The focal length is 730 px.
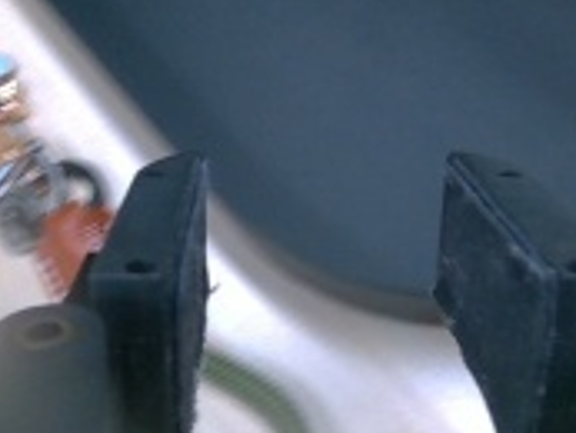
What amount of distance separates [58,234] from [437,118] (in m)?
0.112

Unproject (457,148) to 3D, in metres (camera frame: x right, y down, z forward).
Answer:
(0.045, -0.019, 0.195)

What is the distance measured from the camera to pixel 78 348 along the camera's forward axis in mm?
68

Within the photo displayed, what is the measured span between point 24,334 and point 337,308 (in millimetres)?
125

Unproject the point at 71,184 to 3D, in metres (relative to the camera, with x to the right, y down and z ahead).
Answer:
(-0.065, -0.010, 0.215)

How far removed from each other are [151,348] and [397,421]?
116 millimetres

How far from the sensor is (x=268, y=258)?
194 millimetres

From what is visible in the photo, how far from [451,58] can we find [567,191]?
0.164 ft

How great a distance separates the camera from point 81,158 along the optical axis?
21.8cm

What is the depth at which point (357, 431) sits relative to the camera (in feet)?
0.582

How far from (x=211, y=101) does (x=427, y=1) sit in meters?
0.071

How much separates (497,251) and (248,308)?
117 mm

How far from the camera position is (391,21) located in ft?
0.702

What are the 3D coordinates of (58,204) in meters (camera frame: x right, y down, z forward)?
(-0.068, -0.004, 0.212)

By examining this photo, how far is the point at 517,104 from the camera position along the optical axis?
19.6 centimetres

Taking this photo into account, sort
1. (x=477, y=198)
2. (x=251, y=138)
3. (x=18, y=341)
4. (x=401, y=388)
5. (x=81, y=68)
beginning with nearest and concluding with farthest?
(x=18, y=341)
(x=477, y=198)
(x=401, y=388)
(x=251, y=138)
(x=81, y=68)

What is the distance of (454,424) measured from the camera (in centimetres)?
17.5

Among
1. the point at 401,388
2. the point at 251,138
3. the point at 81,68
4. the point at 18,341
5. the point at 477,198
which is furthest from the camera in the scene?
the point at 81,68

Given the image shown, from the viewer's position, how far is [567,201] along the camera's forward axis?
7.25 inches

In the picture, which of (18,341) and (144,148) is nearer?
(18,341)

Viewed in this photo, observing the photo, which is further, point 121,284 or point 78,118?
point 78,118

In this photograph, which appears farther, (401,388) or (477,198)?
(401,388)

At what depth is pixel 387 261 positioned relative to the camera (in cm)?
18.8
